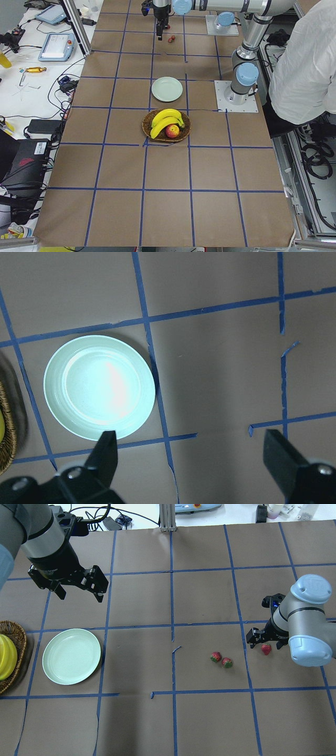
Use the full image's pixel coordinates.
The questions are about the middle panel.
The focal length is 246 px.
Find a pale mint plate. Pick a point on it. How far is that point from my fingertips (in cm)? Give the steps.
Where the fingertips would meet: at (190, 436), depth ≈ 15.9 cm
Pale mint plate: at (100, 387), depth ≈ 45.6 cm
Forward = object depth − fingertip depth = 45.6 − 15.9 = 29.7 cm
Right of the fingertips ≈ -14.4 cm
Down from the fingertips ≈ -1.8 cm
Total distance = √(forward² + right² + down²) = √(29.7² + (-14.4)² + (-1.8)²) = 33.1 cm
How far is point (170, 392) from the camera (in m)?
0.47
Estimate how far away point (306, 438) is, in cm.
50.0
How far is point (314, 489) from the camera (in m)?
0.09
